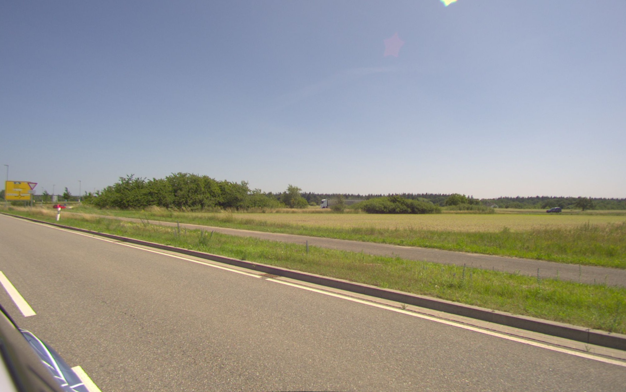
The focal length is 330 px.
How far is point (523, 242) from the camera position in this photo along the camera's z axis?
11020mm

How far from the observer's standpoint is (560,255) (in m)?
9.16

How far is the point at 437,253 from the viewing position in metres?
10.1

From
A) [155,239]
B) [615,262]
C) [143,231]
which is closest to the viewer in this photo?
[615,262]

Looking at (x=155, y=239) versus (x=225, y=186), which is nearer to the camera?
(x=155, y=239)

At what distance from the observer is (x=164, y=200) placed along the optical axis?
218 feet

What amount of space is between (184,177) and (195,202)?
7663 millimetres

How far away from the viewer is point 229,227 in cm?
1979

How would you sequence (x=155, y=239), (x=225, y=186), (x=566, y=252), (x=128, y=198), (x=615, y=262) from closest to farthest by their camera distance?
1. (x=615, y=262)
2. (x=566, y=252)
3. (x=155, y=239)
4. (x=128, y=198)
5. (x=225, y=186)

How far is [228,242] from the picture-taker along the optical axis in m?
11.9

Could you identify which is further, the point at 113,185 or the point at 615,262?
the point at 113,185

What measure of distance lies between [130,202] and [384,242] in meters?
63.1

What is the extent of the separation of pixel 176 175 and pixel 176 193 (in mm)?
5770

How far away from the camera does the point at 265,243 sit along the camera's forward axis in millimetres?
11722

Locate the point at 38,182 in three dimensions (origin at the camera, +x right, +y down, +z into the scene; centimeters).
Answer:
(-2759, -126, 3333)

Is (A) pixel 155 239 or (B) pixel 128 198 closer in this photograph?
(A) pixel 155 239

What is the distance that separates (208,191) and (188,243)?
62.2 metres

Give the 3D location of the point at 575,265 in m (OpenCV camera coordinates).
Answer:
(6.73, 1.72, 8.17)

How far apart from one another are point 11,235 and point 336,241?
1462cm

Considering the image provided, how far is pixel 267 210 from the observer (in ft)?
238

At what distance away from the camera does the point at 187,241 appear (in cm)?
1215

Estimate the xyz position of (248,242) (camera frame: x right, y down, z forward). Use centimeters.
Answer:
(-204, 158, 1108)

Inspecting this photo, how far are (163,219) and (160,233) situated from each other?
49.0ft
